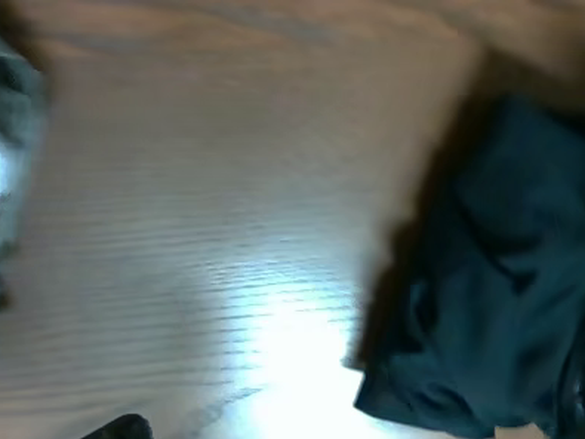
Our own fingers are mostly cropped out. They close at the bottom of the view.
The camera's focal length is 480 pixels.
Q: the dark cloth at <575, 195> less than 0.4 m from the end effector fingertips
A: yep
